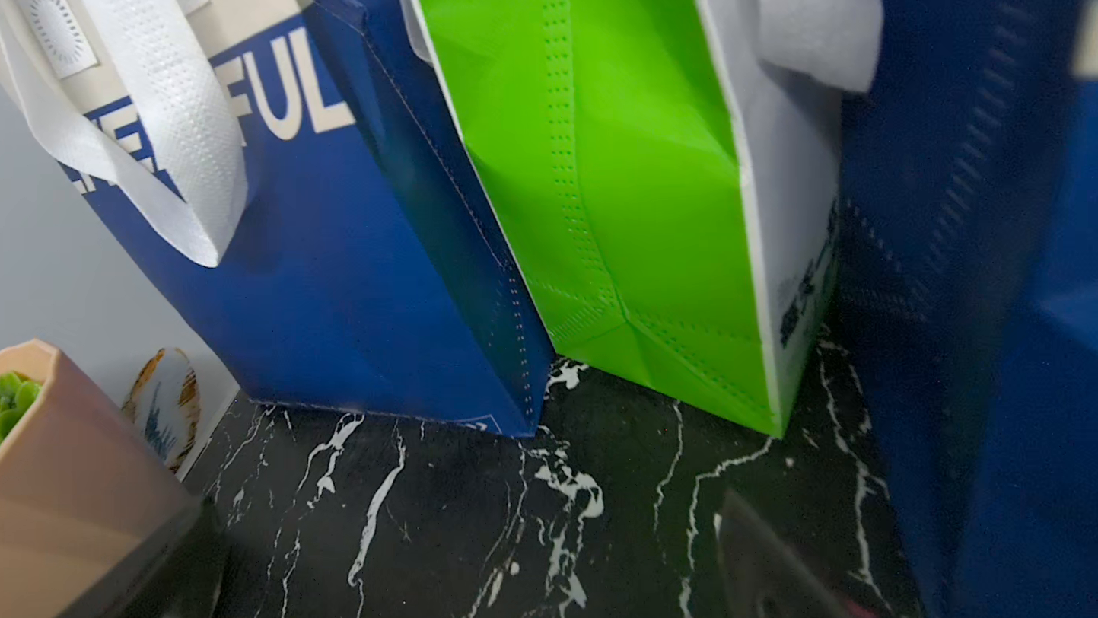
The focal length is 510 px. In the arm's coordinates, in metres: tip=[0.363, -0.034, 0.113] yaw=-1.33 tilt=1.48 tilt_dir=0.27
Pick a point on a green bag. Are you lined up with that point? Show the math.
Green bag: at (666, 211)
Spot straight below the gripper: below the picture
Error right in the picture ≈ 0.057 m
Error up in the picture ≈ 0.068 m
Picture right, in the arm's axes = (cos(yaw), sin(yaw)) = (cos(-1.33), sin(-1.33)) = (0.238, -0.971)
Picture up, in the arm's axes = (-sin(yaw), cos(yaw)) = (0.971, 0.238)
Move = error right · picture right + error up · picture up = 0.057 · (0.238, -0.971) + 0.068 · (0.971, 0.238) = (0.080, -0.039) m
Goal = tip + move = (0.363, -0.034) + (0.080, -0.039) = (0.443, -0.073) m
Length of the move = √(0.080² + (-0.039)²) = 0.089 m
Lined up (within 0.02 m)? 0.089 ≥ 0.02, so no
